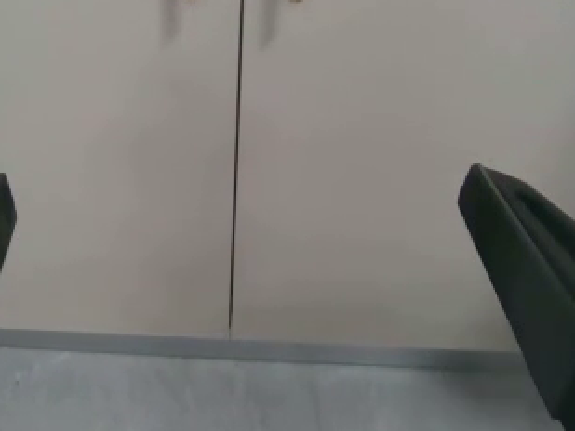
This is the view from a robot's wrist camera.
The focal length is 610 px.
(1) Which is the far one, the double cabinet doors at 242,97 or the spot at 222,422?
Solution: the spot at 222,422
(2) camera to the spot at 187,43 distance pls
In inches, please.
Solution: About 20 in.
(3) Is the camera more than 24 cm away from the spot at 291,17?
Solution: Yes.
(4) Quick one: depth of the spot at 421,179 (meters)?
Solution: Roughly 0.61 m.
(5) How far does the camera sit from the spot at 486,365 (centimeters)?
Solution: 88 cm.
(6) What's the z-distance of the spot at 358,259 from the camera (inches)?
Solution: Maybe 27 in.
